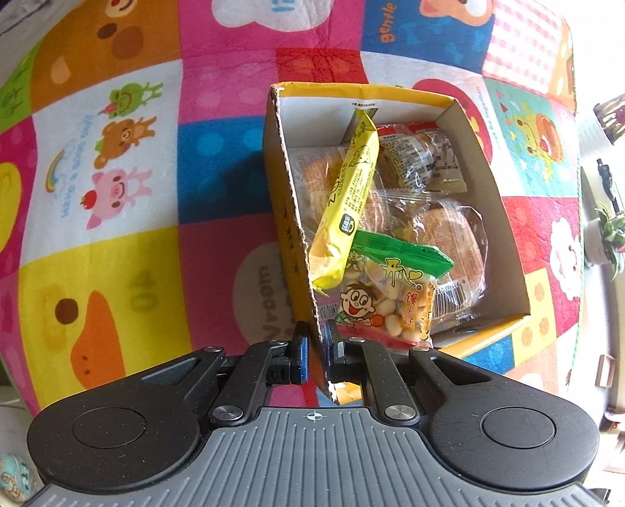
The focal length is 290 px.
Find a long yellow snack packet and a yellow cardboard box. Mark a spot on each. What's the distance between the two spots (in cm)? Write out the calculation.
Long yellow snack packet: pixel (331, 247), depth ≈ 15.6 cm
Yellow cardboard box: pixel (304, 113), depth ≈ 18.8 cm
Offset across the image ≈ 9.6 cm
Depth offset = 18.8 − 15.6 = 3.2 cm
Straight-line distance = √(offset across the image² + depth offset²) = √(9.6² + 3.2²) = 10.1 cm
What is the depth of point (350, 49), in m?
0.271
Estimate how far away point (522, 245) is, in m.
0.275
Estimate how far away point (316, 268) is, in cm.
15.2
